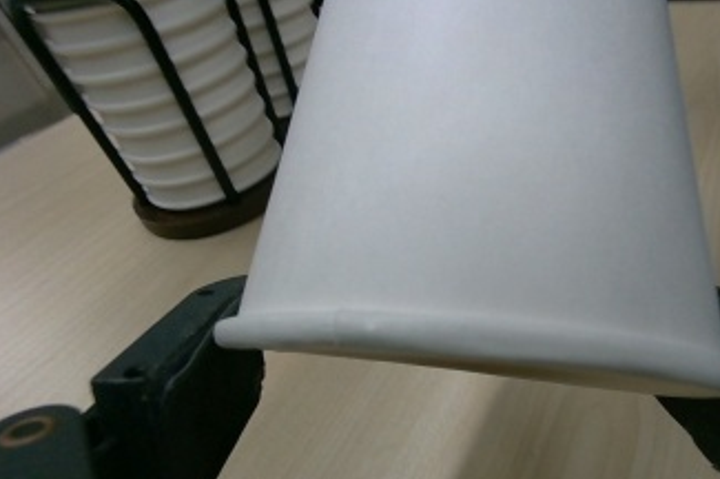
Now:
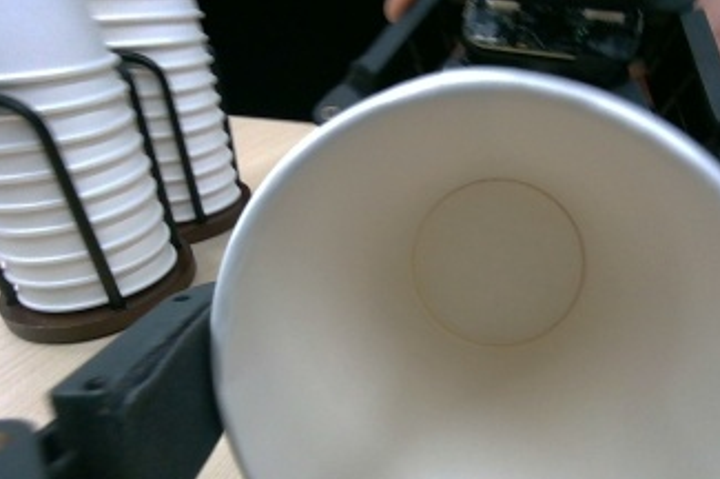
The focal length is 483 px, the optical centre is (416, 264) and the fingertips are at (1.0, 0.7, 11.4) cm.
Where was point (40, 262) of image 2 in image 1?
[161, 161]
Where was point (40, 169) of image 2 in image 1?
[146, 63]
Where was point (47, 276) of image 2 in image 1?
[168, 174]
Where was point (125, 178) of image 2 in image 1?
[224, 69]
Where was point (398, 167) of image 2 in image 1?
out of view
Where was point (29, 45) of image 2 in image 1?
out of view
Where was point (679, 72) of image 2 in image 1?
out of view
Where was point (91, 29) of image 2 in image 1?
out of view
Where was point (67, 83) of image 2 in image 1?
out of view
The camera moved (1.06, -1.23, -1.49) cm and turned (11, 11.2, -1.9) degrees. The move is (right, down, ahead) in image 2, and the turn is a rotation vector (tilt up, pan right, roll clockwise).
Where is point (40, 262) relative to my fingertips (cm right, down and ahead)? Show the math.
Same point in image 1: (161, 161)
Lens distortion: small
Without the rotation = (161, 161) rotated by (-11, -11.2, 1.9) degrees = (36, 237)
Parallax in y = 237 − 262 = -25 px
Pixels from centre = 237 − 264 = -27 px
Depth = (focal length × move down − pixels from centre × move ahead) ÷ parallax = (483 × (-1.23) − (-27) × (-1.49)) ÷ (-25) = (-594.09 − 40.23) ÷ (-25) = -634.32 ÷ (-25) = 25.4 cm
Right of the camera ≈ -20.0 cm
Down from the camera ≈ -0.1 cm
From the fingertips = (right, down, depth) − fingertips = (-20.0, -0.1, 25.4) − (1.0, 0.7, 11.4) = (-21.0, -0.8, 14.0) cm
Between the fingers? no
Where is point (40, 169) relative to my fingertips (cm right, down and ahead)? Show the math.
Same point in image 1: (146, 63)
Lens distortion: small
Without the rotation = (146, 63) rotated by (-11, -11.2, 1.9) degrees = (35, 135)
Parallax in y = 135 − 169 = -34 px
Pixels from centre = 135 − 264 = -129 px
Depth = (focal length × move down − pixels from centre × move ahead) ÷ parallax = (483 × (-1.23) − (-129) × (-1.49)) ÷ (-34) = (-594.09 − 192.21) ÷ (-34) = -786.3 ÷ (-34) = 23.1 cm
Right of the camera ≈ -18.2 cm
Down from the camera ≈ -4.6 cm
From the fingertips = (right, down, depth) − fingertips = (-18.2, -4.6, 23.1) − (1.0, 0.7, 11.4) = (-19.2, -5.3, 11.7) cm
Between the fingers? no
